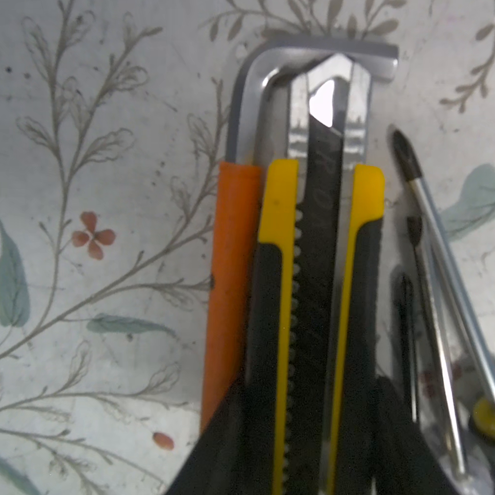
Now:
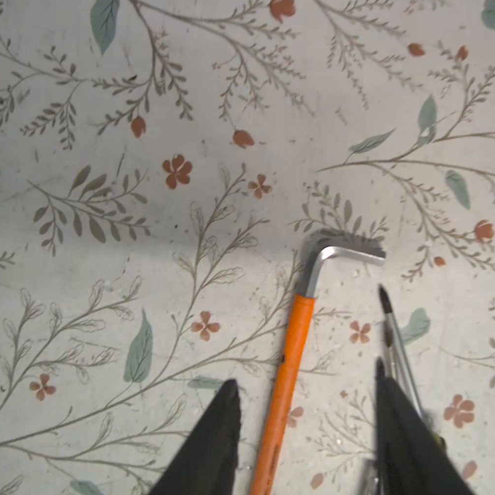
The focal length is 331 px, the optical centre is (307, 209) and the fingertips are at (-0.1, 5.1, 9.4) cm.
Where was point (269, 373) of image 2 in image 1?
[205, 304]
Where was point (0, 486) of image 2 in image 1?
out of view
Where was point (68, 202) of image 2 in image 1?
out of view
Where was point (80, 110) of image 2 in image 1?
out of view
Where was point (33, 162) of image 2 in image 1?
out of view
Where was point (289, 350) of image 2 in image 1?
[219, 265]
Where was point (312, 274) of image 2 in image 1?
[242, 120]
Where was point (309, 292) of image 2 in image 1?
[240, 156]
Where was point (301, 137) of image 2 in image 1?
out of view
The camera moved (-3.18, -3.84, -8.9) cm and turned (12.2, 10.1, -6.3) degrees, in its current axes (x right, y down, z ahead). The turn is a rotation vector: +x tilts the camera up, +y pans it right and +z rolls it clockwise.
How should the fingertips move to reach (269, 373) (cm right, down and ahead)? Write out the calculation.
In image 1: (205, 304)
Lens distortion: small
Without the rotation = (205, 304) rotated by (-12.2, -10.1, 6.3) degrees = (107, 380)
Shift in x = 107 − 269 = -162 px
Pixels from centre = 107 − 307 = -200 px
Depth = (focal length × move right − pixels from centre × move ahead) / shift = (331 × (-3.18) − (-200) × (-8.9)) / (-162) = (-1052.58 − 1780) / (-162) = -2832.58 / (-162) = 17.5 cm
Right of the camera ≈ -2.0 cm
Down from the camera ≈ 8.1 cm
Offset = (right, down, depth) − fingertips = (-2.0, 8.1, 17.5) − (-0.1, 5.1, 9.4) = (-1.9, 3.0, 8.1) cm
Between the fingers? no
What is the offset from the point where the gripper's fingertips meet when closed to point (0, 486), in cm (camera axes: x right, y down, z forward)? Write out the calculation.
In image 1: out of view, so can't triangulate
Depth ≈ 16.8 cm
Right of the camera ≈ -15.7 cm
Down from the camera ≈ 13.2 cm
Offset = (right, down, depth) − fingertips = (-15.7, 13.2, 16.8) − (-0.1, 5.1, 9.4) = (-15.6, 8.1, 7.4) cm
Between the fingers? no
